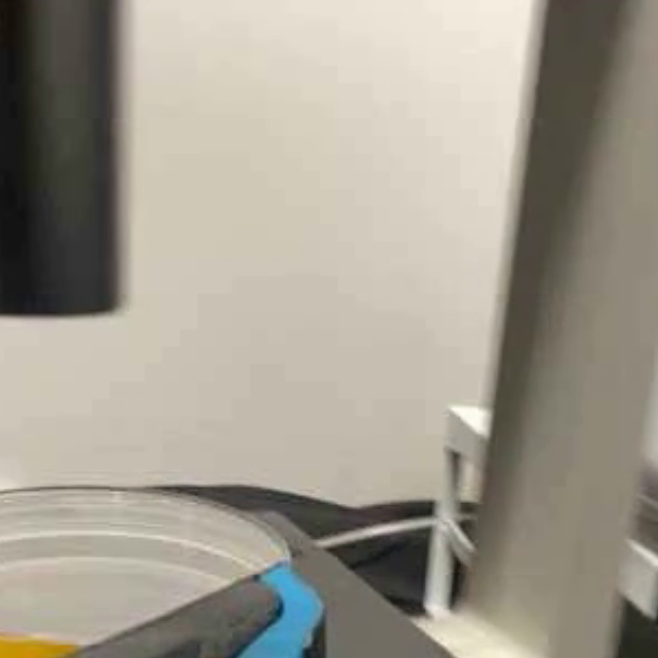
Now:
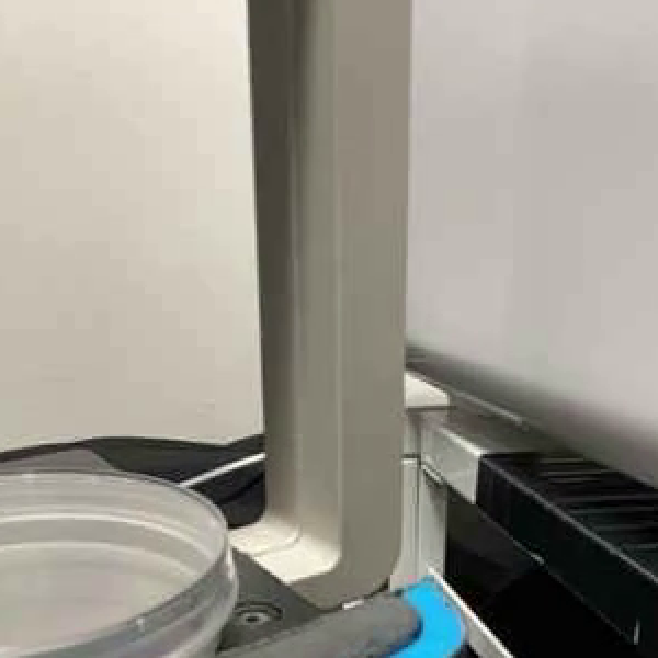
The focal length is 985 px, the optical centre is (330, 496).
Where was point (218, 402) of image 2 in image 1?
[358, 466]
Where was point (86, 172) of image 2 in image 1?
[266, 230]
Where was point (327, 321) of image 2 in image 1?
[569, 425]
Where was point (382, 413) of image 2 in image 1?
[606, 529]
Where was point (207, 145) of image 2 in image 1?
[385, 216]
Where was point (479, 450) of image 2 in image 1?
out of view
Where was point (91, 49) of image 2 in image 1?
[287, 114]
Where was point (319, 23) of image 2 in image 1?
[611, 128]
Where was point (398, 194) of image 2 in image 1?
out of view
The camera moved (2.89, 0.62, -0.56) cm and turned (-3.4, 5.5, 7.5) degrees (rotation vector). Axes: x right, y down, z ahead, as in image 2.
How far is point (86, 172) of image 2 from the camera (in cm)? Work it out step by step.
Same point in image 1: (266, 230)
Lens distortion: small
Corrected for the turn = (266, 230) rotated by (3.4, -5.5, -7.5) degrees = (129, 180)
Disparity in x = 129 − 86 = 43 px
Pixels from centre = 129 − 330 = -201 px
Depth = (focal length × move right − pixels from centre × move ahead) ÷ disparity = (985 × 2.89 − (-201) × (-0.56)) ÷ 43 = (2846.65 − 112.56) ÷ 43 = 2734.09 ÷ 43 = 63.6 cm
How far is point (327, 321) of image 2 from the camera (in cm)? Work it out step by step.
Same point in image 1: (569, 425)
Lens distortion: small
Corrected for the turn = (569, 425) rotated by (3.4, -5.5, -7.5) degrees = (457, 344)
Disparity in x = 457 − 327 = 130 px
Pixels from centre = 457 − 330 = 127 px
Depth = (focal length × move right − pixels from centre × move ahead) ÷ disparity = (985 × 2.89 − 127 × (-0.56)) ÷ 130 = (2846.65 − (-71.12)) ÷ 130 = 2917.77 ÷ 130 = 22.4 cm
